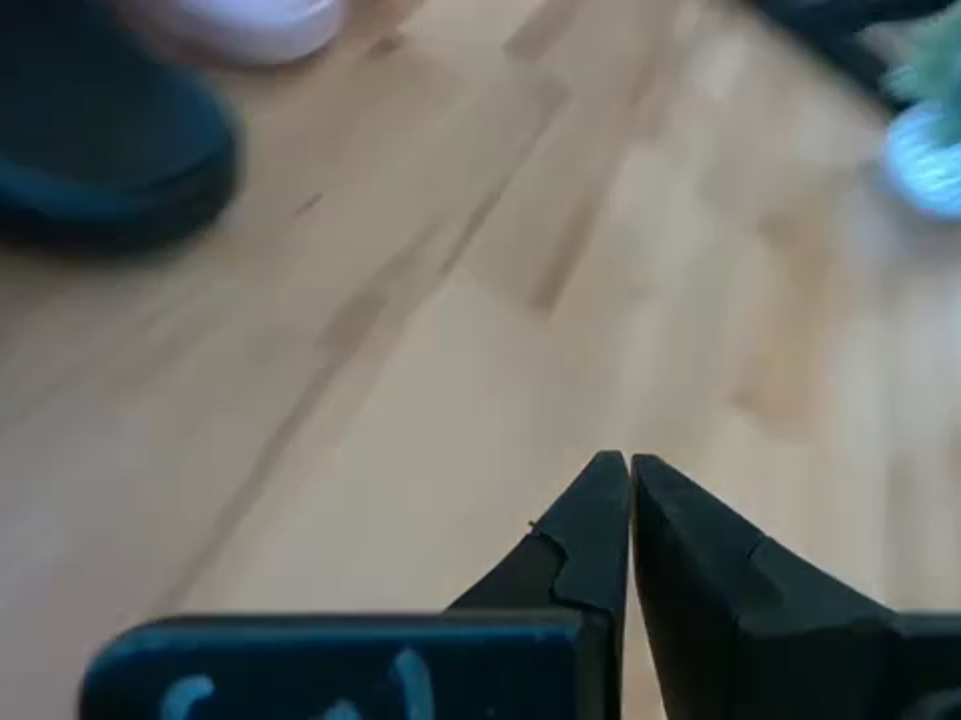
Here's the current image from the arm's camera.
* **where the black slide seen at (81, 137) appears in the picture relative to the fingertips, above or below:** above
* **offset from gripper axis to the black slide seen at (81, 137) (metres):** left 0.15; up 0.06
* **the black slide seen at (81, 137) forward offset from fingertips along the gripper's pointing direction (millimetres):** 98
